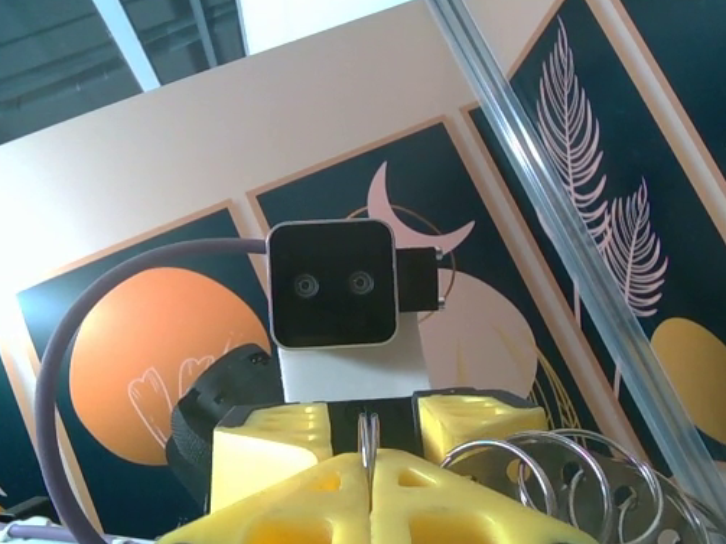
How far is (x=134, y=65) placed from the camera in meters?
2.308

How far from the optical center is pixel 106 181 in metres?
0.792

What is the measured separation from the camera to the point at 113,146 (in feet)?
2.629

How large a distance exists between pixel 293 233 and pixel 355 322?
3.6cm

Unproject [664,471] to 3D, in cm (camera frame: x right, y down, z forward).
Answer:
(42.7, 28.2, 80.3)

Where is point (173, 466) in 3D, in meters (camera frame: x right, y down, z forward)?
(-0.092, 0.095, 0.276)

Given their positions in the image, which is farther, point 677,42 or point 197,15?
point 197,15

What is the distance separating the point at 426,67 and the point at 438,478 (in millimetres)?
878

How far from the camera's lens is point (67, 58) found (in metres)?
2.707

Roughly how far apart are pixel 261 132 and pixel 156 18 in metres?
2.173

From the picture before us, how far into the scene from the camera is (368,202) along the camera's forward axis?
0.835 meters

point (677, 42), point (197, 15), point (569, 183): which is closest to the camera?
point (677, 42)

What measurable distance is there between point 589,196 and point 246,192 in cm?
48.2

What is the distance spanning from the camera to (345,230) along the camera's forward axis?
0.193 meters

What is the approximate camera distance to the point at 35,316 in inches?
29.52

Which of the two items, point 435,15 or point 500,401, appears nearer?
point 500,401

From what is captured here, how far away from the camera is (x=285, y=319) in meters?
0.190

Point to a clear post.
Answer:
(576, 224)
